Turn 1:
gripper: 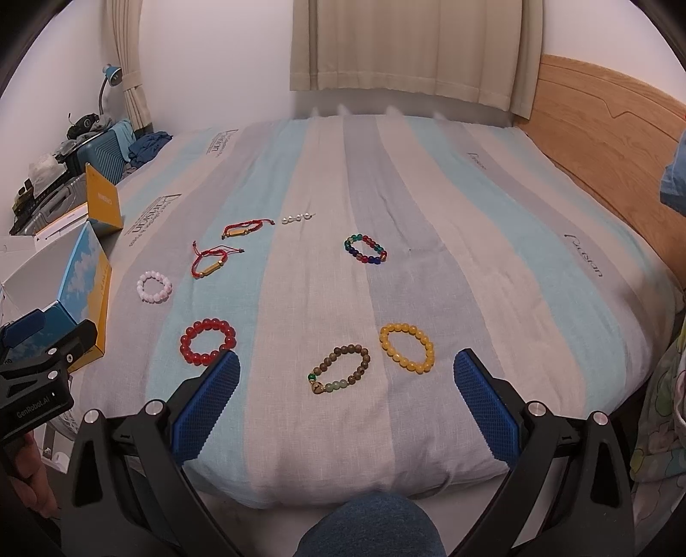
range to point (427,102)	43.5 inches
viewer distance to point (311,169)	27.0 inches
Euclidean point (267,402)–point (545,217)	28.1 inches
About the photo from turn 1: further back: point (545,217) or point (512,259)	Point (545,217)
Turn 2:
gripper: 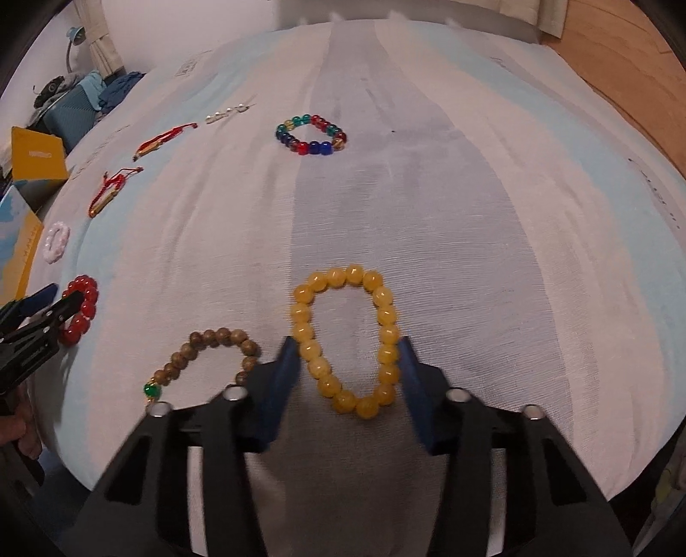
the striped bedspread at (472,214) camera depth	6.0 inches
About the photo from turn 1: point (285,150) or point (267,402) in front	Point (267,402)
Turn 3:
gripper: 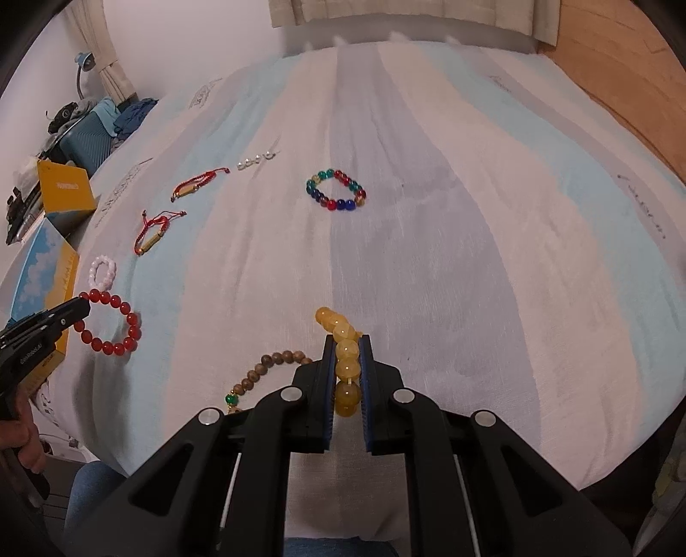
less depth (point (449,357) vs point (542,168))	Point (449,357)
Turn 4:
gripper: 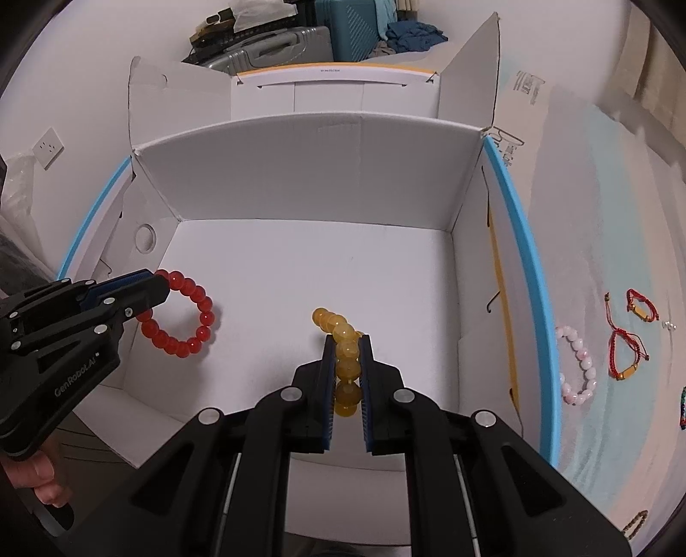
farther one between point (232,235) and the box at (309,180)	Point (232,235)
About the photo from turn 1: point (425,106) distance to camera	44.2 inches
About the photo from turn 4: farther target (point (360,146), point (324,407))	Point (360,146)
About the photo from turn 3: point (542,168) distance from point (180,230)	19.1 inches
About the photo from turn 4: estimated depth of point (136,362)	8.0 inches
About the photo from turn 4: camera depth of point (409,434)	2.6 inches
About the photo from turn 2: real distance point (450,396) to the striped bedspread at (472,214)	4.7 inches
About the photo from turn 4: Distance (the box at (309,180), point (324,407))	7.8 inches
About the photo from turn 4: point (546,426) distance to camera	2.8 inches
